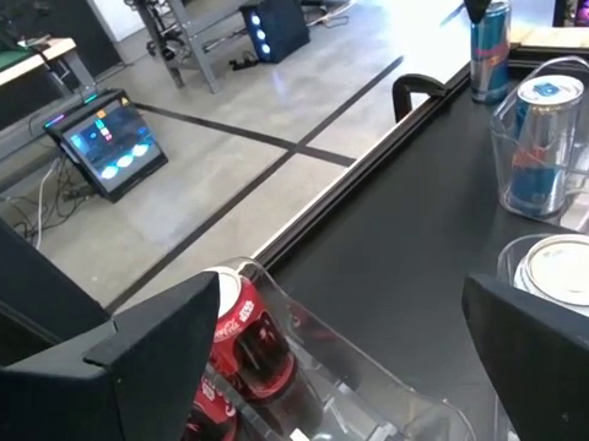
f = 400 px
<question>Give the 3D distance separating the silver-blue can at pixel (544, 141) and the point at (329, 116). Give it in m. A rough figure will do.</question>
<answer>Best guess: 2.2m.</answer>
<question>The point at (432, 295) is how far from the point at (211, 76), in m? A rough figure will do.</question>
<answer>I'd say 3.3m.</answer>
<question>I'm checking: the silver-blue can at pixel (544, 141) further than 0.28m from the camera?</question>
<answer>yes</answer>
